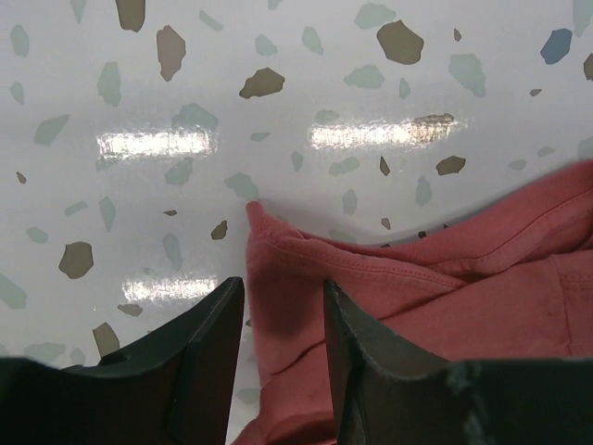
* **the cloth at (445, 288) lateral position vs fingertips:** Right 74 mm
* **depth to the cloth at (445, 288):** 166 mm
